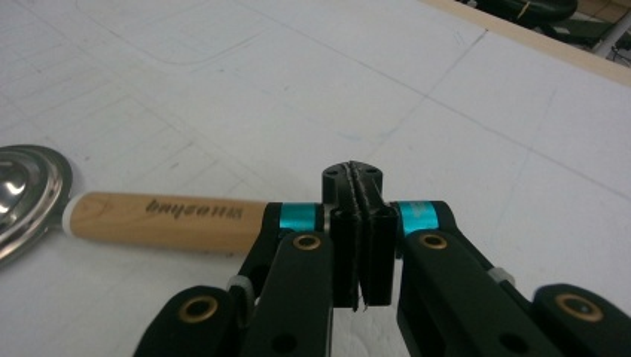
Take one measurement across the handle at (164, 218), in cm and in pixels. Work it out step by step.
Real size ≈ 2.1 cm
Opposite edges: (162, 247), (166, 195)
Size in the image = √((166 - 162)² + (247 - 195)²) = 52 px
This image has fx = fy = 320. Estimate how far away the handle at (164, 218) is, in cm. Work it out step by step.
Depth = focal length × real size / size in the image = 320 × 2.1 / 52 = 12.9 cm
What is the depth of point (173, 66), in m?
0.216
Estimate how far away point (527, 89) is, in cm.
23.8
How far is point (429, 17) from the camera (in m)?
0.295
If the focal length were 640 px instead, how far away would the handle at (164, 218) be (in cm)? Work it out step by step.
Depth = focal length × real size / size in the image = 640 × 2.1 / 52 = 25.8 cm
